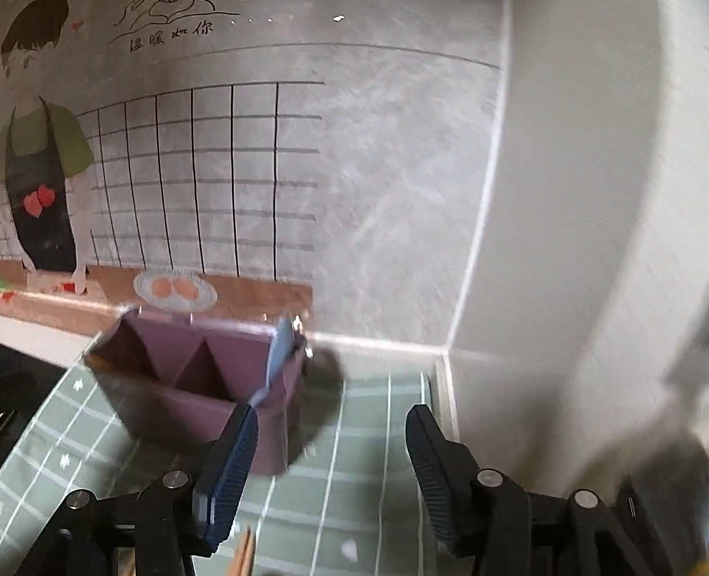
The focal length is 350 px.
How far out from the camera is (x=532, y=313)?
7.06 inches

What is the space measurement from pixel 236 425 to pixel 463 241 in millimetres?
266

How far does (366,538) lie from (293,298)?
23.9 centimetres

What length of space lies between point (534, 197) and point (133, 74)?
1.182 feet

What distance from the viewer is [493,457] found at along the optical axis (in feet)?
0.626

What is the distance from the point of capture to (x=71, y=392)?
0.300 meters

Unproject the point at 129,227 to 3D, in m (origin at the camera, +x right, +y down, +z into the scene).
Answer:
(-0.249, -0.074, 0.325)

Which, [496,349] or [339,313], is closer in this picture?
[496,349]

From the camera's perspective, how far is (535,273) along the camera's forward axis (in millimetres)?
182

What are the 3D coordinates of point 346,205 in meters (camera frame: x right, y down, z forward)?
(-0.007, -0.073, 0.301)

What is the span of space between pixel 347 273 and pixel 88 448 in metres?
0.330

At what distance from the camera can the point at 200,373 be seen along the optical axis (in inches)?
11.05

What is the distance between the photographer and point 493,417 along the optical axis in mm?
210

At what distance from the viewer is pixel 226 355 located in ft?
0.960

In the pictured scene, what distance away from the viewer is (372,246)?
0.317 m

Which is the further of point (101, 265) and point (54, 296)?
point (54, 296)

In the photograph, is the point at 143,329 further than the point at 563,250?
Yes

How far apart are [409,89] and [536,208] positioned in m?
0.142

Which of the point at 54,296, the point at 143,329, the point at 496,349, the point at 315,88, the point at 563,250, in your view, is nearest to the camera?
the point at 563,250

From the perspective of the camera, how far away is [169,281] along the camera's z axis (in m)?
0.355

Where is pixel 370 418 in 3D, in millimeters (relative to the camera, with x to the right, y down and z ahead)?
(17, 131, 331)

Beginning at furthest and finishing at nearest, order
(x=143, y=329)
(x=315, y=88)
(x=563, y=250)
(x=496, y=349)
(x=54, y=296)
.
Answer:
(x=54, y=296) → (x=143, y=329) → (x=315, y=88) → (x=496, y=349) → (x=563, y=250)

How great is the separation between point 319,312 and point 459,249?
0.153m
